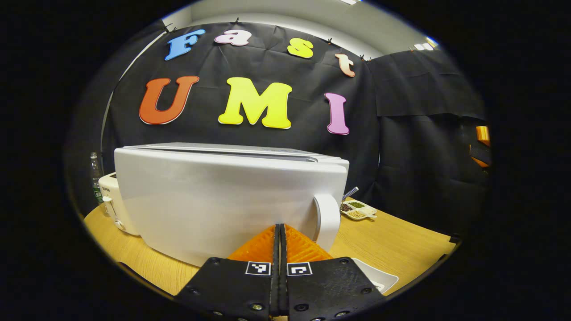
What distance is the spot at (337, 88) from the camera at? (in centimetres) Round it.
77 centimetres.
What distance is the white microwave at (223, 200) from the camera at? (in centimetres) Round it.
13 centimetres.
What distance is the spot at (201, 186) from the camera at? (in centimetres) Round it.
12 centimetres.
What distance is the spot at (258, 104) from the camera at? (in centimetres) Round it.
62 centimetres.
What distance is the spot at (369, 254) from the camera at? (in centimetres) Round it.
23 centimetres.
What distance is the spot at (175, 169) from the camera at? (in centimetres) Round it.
11 centimetres.
